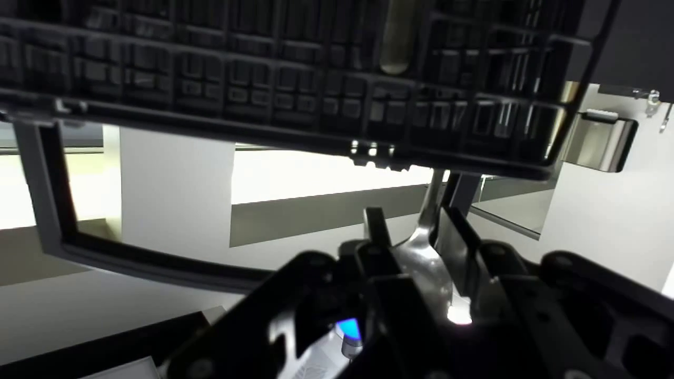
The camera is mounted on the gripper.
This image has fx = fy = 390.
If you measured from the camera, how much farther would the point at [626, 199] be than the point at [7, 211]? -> 0.44 metres.
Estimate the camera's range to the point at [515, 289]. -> 0.10 metres.
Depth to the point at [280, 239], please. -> 2.64 metres.
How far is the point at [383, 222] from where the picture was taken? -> 0.15 metres.
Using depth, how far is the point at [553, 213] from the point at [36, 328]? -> 3.65 metres.
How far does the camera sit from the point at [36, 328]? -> 1.84 metres.
